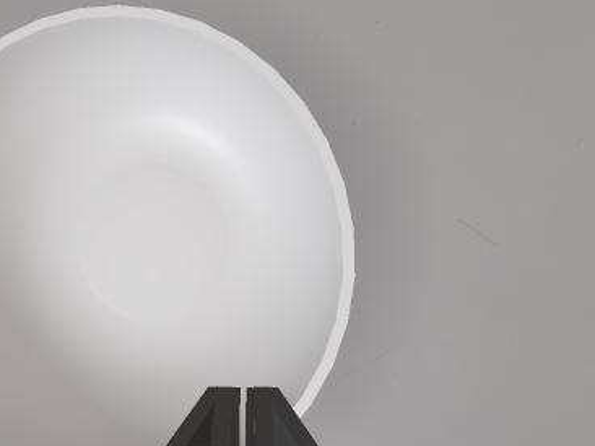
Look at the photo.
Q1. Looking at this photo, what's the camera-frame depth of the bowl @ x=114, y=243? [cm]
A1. ~22.1 cm

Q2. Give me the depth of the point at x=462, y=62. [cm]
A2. ~20.9 cm

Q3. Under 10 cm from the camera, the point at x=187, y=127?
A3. Nope

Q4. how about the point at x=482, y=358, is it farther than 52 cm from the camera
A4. Nope

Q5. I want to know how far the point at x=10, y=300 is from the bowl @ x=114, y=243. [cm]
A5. ~3.9 cm

